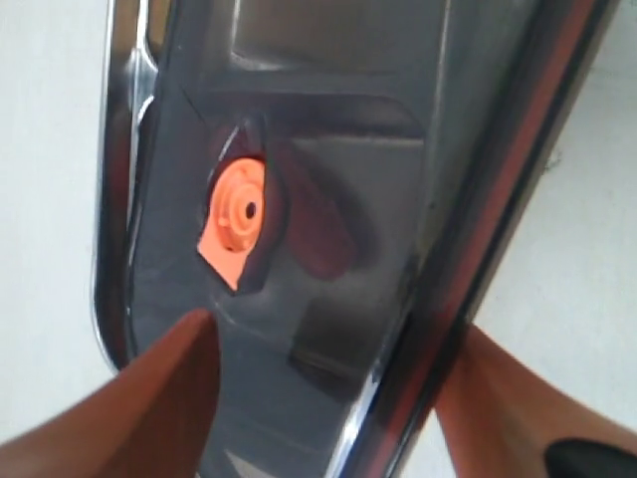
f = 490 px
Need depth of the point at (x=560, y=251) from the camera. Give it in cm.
About 17.2 cm from the camera.
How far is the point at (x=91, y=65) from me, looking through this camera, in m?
Depth: 0.314 m.
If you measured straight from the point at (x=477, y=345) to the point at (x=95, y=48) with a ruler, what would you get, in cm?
Roughly 30.5 cm in a straight line.
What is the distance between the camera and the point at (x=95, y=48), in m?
Somewhere near 0.312 m.
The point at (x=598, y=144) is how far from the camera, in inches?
Estimated at 6.5 in.
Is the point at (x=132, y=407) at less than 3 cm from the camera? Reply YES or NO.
NO
